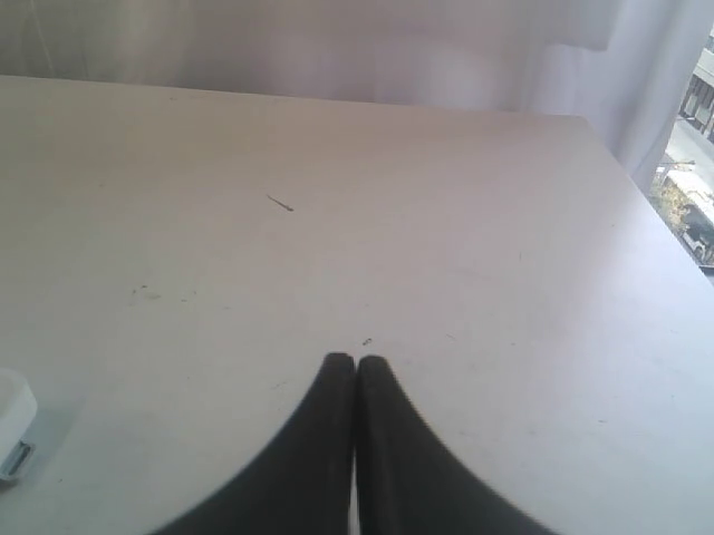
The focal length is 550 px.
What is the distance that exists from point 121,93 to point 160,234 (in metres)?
0.34

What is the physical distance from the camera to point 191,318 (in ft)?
1.18

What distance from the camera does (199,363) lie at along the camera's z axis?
1.073 ft

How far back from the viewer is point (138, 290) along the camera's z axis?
1.247 ft

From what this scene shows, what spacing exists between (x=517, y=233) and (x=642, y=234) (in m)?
0.10

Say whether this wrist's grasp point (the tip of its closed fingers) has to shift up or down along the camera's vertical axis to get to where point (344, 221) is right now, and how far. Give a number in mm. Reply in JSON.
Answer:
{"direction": "up", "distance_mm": 50}

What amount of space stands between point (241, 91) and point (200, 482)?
56.4cm

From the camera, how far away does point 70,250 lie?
41.6cm

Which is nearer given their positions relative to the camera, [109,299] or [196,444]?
[196,444]

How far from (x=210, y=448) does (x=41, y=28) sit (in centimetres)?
66.1

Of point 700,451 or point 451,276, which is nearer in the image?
point 700,451

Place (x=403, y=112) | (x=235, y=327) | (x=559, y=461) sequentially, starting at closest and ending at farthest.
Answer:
1. (x=559, y=461)
2. (x=235, y=327)
3. (x=403, y=112)

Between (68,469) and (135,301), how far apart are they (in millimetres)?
124

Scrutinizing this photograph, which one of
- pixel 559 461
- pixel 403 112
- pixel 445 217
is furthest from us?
pixel 403 112

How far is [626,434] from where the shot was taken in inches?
11.67

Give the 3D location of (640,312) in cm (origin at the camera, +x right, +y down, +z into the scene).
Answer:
(19.6, 4.8, 38.0)

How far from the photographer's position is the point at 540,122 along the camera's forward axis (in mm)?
656

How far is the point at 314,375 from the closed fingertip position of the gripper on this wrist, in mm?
209

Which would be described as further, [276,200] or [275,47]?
[275,47]

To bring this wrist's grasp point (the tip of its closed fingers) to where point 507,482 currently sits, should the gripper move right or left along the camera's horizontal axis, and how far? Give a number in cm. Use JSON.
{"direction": "right", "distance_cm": 7.5}

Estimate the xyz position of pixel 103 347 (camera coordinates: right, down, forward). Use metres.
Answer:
(-0.152, 0.063, 0.335)

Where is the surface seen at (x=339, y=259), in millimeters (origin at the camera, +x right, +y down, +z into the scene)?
(-12, 13, 417)

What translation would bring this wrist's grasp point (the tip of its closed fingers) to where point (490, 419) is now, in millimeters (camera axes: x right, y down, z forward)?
(74, 64, 180)

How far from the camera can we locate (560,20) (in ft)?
2.10

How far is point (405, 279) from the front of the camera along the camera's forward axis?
0.40 meters

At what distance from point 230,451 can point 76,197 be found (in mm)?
304

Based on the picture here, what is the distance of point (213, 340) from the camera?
343 mm
